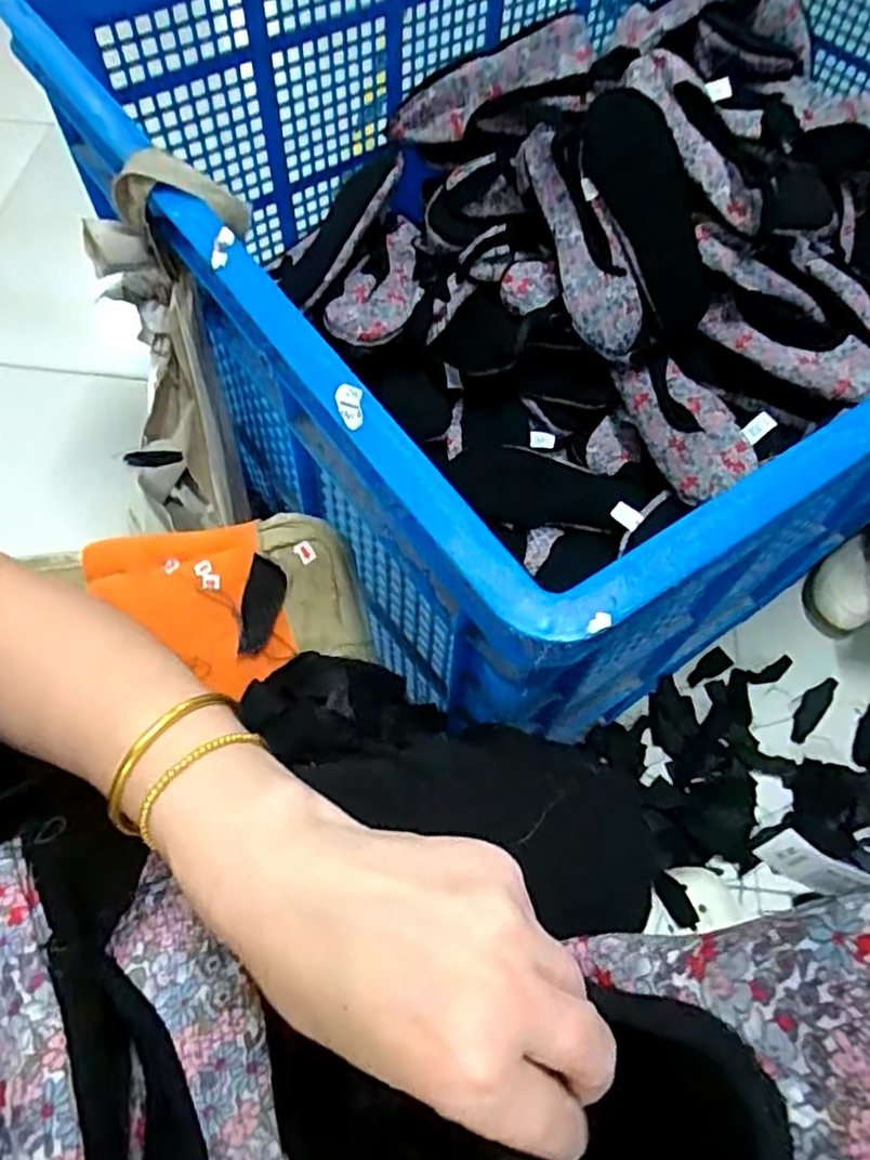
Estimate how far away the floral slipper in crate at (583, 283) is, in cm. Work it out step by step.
Opposite edges: (531, 132), (627, 361)
Physical size ≈ 26.9 cm
Size in the image = √((627 - 531)² + (361 - 132)²) = 248 px
Focal length ≈ 720 px
Distance = focal length · physical size / size in the image = 720 · 26.9 / 248 = 78.1 cm
